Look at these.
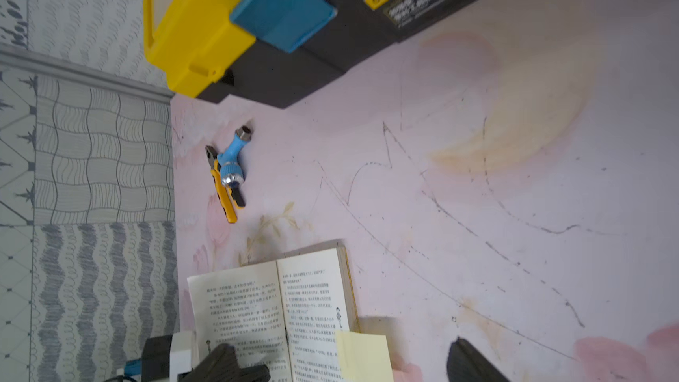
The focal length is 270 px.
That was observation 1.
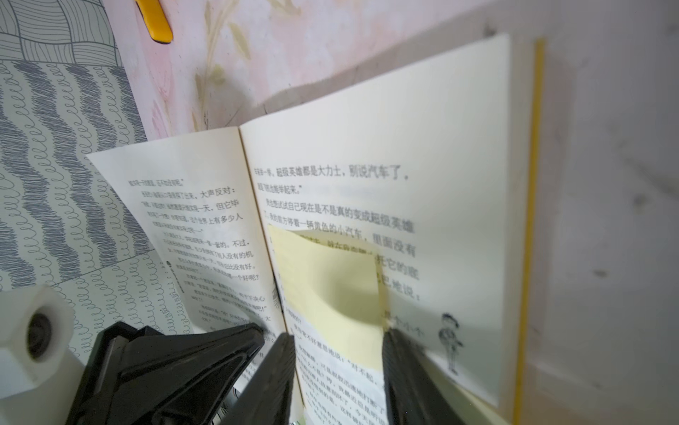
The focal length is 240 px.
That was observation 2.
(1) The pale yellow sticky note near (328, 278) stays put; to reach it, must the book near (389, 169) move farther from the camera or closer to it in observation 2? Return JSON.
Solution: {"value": "farther"}
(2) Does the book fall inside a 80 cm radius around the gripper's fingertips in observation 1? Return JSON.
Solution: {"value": true}
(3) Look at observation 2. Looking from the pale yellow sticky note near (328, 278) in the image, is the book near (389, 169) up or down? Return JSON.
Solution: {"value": "up"}
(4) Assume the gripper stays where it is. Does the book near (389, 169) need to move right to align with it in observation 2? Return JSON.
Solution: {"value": false}
